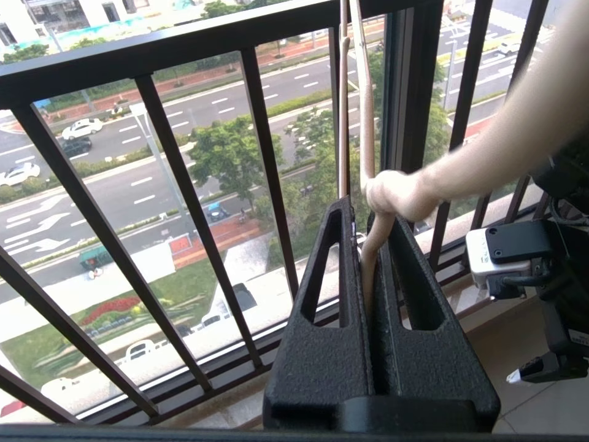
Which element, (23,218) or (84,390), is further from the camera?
(84,390)

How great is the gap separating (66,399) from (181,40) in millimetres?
683

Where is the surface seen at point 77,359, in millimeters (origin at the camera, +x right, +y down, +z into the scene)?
(-372, 240, 708)

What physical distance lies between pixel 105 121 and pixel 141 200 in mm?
120

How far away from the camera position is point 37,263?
1.847ft

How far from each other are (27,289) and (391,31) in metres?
0.621

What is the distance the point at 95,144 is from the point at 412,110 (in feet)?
1.498

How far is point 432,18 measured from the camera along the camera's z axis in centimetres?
54.2

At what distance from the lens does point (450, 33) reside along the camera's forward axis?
589 millimetres

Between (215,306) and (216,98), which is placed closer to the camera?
(216,98)

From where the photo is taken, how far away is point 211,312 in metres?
0.767

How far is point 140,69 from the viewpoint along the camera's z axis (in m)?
0.432

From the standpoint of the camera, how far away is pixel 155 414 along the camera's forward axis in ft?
2.608

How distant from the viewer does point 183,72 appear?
1.575 ft

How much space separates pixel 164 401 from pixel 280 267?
36.6 cm

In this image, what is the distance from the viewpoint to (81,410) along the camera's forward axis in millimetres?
792

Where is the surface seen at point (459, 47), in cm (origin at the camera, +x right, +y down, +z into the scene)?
(26.1, -27.2, 60.6)

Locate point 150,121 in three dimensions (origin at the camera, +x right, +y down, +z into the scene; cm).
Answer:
(-17.3, -12.1, 49.9)

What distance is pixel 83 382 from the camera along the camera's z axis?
0.749 meters

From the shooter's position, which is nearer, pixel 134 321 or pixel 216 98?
pixel 216 98

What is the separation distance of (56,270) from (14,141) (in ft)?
0.661
